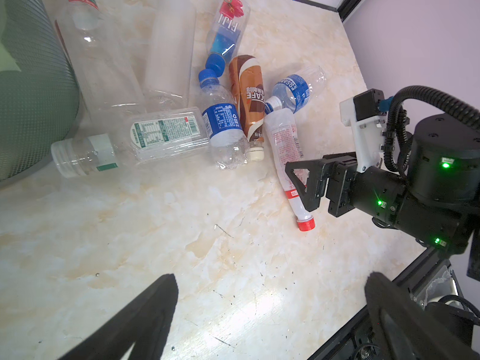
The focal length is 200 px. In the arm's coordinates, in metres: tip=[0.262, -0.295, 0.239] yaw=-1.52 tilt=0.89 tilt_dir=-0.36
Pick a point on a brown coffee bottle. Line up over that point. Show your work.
Brown coffee bottle: pixel (251, 97)
Where the gripper would land: (196, 259)
Gap right in the picture ≈ 0.052 m
Gap up in the picture ≈ 0.233 m
Picture right, in the arm's axes = (cos(yaw), sin(yaw)) = (cos(-1.52), sin(-1.52)) = (0.051, -0.999)
Picture up, in the arm's axes = (-sin(yaw), cos(yaw)) = (0.999, 0.051)
Move = gap right × picture right + gap up × picture up = 0.052 × (0.051, -0.999) + 0.233 × (0.999, 0.051) = (0.235, -0.040) m
New position = tip + move = (0.262, -0.295) + (0.235, -0.040) = (0.497, -0.335) m
Length of the move = √(0.235² + (-0.040)²) = 0.238 m
Already lined up (within 0.02 m)? 0.238 ≥ 0.02, so no
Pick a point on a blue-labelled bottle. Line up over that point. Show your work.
Blue-labelled bottle: pixel (223, 124)
Where the gripper would land: (196, 259)
Gap right in the picture ≈ 0.011 m
Gap up in the picture ≈ 0.174 m
Picture right, in the arm's axes = (cos(yaw), sin(yaw)) = (cos(-1.52), sin(-1.52)) = (0.051, -0.999)
Picture up, in the arm's axes = (-sin(yaw), cos(yaw)) = (0.999, 0.051)
Move = gap right × picture right + gap up × picture up = 0.011 × (0.051, -0.999) + 0.174 × (0.999, 0.051) = (0.174, -0.002) m
New position = tip + move = (0.262, -0.295) + (0.174, -0.002) = (0.436, -0.297) m
Length of the move = √(0.174² + (-0.002)²) = 0.174 m
Already lined up (within 0.02 m)? 0.174 ≥ 0.02, so no
